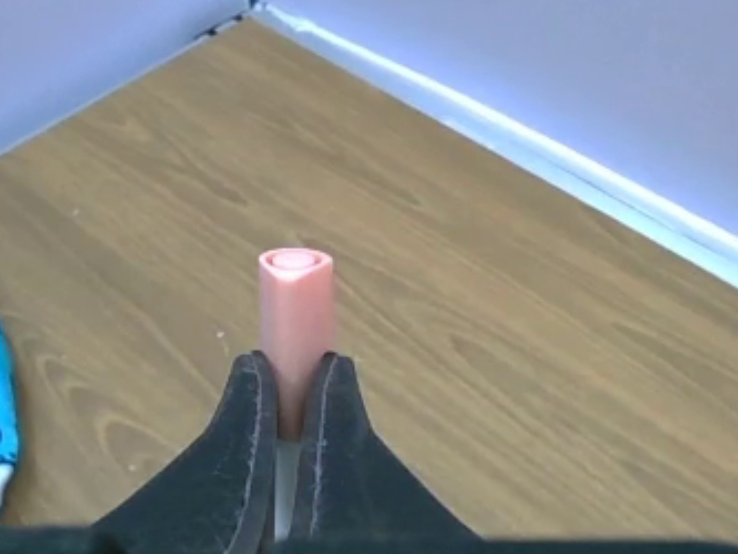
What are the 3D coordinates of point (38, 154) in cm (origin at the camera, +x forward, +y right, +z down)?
(62.7, -24.2, -9.0)

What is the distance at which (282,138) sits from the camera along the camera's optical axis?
24.61 inches

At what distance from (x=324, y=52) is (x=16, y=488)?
0.420m

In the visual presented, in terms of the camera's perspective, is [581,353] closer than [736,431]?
No

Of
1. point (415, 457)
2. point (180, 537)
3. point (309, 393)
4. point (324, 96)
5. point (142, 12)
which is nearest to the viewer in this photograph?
point (180, 537)

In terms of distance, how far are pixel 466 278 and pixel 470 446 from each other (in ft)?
0.379

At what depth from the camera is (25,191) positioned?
0.601m

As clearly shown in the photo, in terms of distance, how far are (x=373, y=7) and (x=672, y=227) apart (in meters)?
0.284

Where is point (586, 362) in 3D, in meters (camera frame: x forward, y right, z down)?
(0.484, 0.119, 0.047)

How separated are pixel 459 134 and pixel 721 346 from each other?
0.232 meters

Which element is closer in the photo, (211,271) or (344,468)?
(344,468)

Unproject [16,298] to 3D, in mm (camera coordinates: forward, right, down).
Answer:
(534, -220, 13)

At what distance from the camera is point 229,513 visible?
0.083m

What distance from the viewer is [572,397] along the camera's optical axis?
47.0 centimetres

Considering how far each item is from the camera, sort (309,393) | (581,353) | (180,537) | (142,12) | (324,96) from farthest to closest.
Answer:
(142,12)
(324,96)
(581,353)
(309,393)
(180,537)

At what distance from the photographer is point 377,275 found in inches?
20.99

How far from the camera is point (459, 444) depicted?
454 millimetres

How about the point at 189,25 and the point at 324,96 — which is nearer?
the point at 324,96

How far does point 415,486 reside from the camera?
91mm

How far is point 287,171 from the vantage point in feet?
1.970

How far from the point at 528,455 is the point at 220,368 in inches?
6.90

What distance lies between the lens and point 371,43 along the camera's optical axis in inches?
27.60

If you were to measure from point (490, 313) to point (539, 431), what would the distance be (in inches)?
3.18
